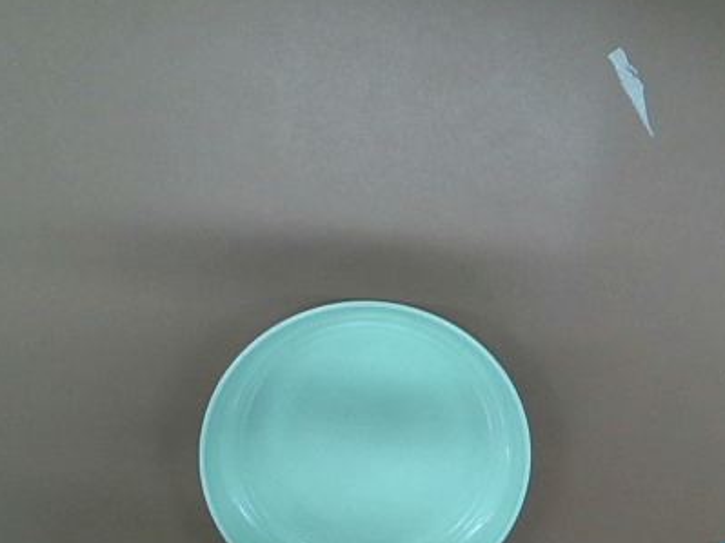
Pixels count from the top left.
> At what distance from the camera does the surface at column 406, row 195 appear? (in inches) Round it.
The surface at column 406, row 195 sits about 17 in away.
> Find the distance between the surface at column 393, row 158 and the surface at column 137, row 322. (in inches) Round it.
Just about 7 in.
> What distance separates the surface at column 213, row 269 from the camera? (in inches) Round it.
About 17 in.
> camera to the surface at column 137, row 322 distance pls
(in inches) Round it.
I'd estimate 17 in.
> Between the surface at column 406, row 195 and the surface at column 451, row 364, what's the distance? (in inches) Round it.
That's roughly 4 in.
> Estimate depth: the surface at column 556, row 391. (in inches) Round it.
The surface at column 556, row 391 sits about 17 in away.
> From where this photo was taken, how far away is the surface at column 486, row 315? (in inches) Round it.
That's 17 in.
